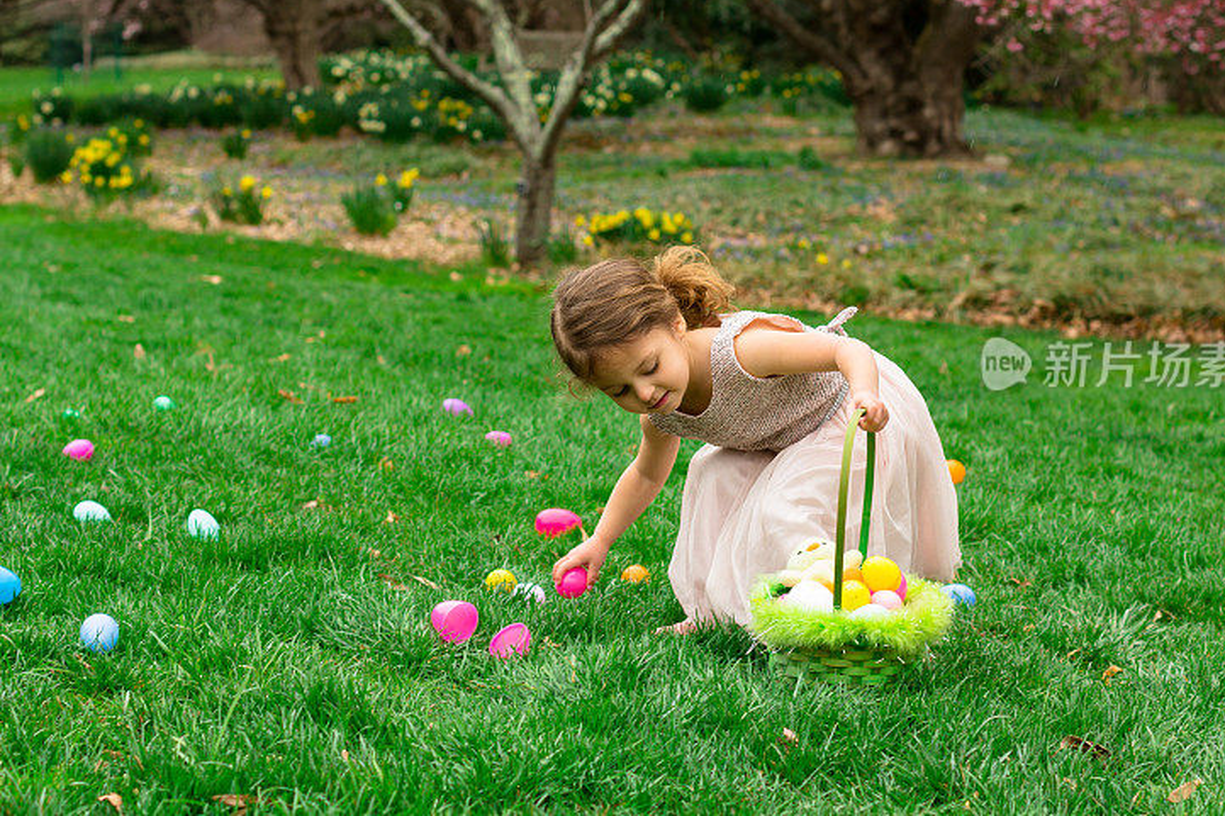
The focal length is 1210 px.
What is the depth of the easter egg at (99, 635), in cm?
256.2
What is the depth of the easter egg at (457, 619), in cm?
275.4
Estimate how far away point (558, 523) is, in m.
3.684
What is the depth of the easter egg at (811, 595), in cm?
250.0
